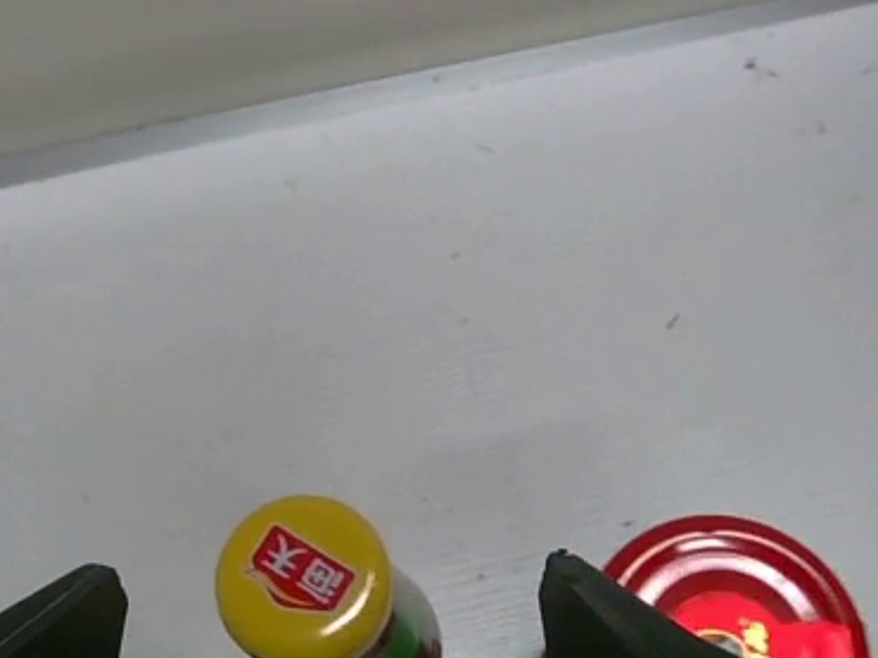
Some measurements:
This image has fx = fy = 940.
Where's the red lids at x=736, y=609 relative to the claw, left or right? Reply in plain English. For the red lids at x=736, y=609, it's right.
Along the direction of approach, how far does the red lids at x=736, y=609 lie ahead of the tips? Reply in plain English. About 3.2 cm along the axis.
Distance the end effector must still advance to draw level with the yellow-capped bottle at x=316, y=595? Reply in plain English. Estimated 1.1 cm.
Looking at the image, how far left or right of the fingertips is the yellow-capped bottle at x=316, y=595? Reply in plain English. 0.3 cm to the left to line up with the yellow-capped bottle at x=316, y=595.
